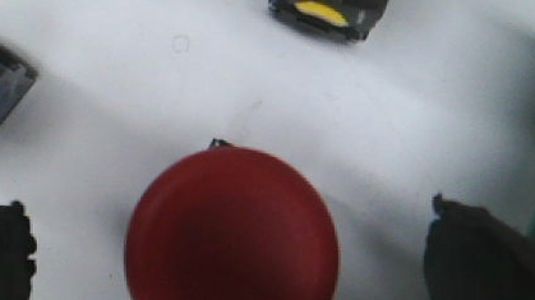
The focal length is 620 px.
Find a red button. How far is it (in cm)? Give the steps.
Pixel: (233, 249)
Edges: (125, 257), (337, 257)
Span in pixels = 337 − 125 = 212 px
Actual span ≈ 3.8 cm
Distance from the camera = focal length × actual span / span in pixels = 620 × 3.8 / 212 = 11.1 cm
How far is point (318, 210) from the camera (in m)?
0.11
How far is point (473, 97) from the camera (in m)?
0.19
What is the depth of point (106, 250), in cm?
18.4
